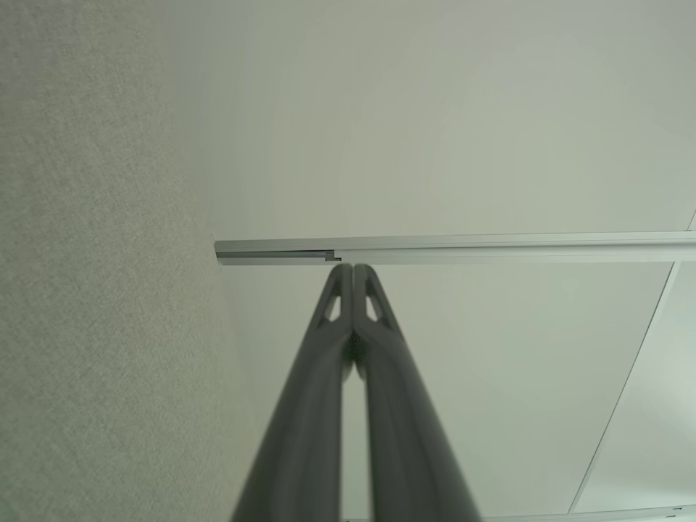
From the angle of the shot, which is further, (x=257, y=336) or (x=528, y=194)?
(x=257, y=336)

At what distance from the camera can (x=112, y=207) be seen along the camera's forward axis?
23.7 centimetres

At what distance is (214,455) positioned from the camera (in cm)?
38.1

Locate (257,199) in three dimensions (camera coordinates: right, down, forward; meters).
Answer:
(-0.177, -0.121, 0.698)

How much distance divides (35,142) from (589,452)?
1.397 m

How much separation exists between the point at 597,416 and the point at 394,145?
958 millimetres

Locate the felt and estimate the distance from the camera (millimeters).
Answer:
(42, 290), 181 millimeters

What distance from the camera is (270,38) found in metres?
0.563

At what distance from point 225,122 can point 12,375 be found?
556 mm

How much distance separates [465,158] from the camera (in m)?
0.641

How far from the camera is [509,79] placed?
571mm

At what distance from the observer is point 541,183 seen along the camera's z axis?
65.5cm

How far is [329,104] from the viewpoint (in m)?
0.609

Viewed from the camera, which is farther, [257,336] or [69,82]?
[257,336]

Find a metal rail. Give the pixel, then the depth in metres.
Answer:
[513,246], 0.732 metres

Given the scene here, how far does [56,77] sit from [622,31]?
0.730 metres

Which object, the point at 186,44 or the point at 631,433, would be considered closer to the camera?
the point at 186,44

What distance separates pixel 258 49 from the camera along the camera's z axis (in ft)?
1.875

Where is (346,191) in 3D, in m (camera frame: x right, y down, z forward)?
(-0.001, -0.137, 0.687)
